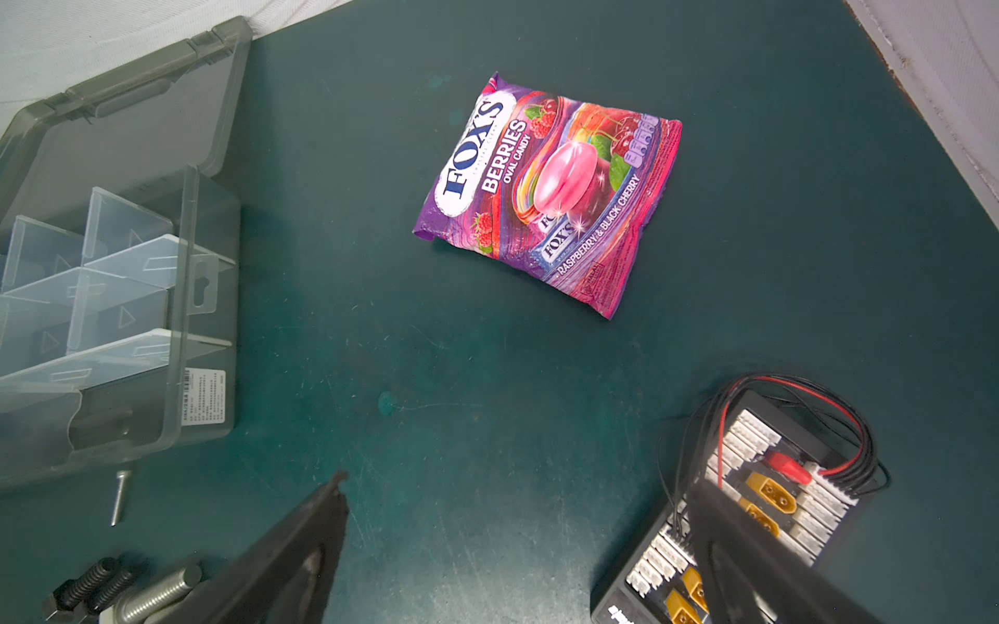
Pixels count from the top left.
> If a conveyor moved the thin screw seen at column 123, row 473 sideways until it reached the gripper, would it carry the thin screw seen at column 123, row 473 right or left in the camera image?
Right.
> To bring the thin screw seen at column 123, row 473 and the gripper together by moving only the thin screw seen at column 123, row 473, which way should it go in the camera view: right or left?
Right.
